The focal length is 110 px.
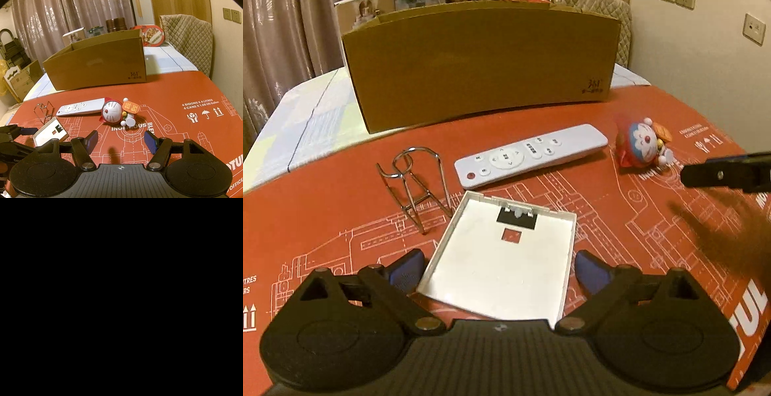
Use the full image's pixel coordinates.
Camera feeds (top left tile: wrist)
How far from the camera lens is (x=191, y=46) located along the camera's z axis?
583mm

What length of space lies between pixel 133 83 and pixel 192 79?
0.603 feet

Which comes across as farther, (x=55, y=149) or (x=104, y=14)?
(x=104, y=14)

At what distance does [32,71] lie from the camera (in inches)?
36.01

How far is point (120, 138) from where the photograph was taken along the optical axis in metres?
0.198

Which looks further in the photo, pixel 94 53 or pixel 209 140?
pixel 94 53

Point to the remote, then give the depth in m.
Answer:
(80,107), 0.258 m

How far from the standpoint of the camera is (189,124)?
0.187m

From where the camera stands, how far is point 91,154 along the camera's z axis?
18.1 centimetres

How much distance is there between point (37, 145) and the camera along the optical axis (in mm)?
209

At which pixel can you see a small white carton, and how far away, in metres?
(74, 35), 0.508 metres

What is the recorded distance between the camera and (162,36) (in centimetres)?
49.1

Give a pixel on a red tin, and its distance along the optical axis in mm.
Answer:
(153, 35), 512 mm

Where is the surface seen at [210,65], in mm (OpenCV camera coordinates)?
(678, -304, 634)

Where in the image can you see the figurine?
(114,112)

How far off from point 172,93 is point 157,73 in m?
0.102

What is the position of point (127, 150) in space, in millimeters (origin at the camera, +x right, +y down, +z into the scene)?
(10, 74, 178)

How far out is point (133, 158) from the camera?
165 mm

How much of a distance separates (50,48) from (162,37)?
161.5 cm

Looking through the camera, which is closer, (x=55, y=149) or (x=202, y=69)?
(x=55, y=149)

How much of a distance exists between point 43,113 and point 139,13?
1084 millimetres
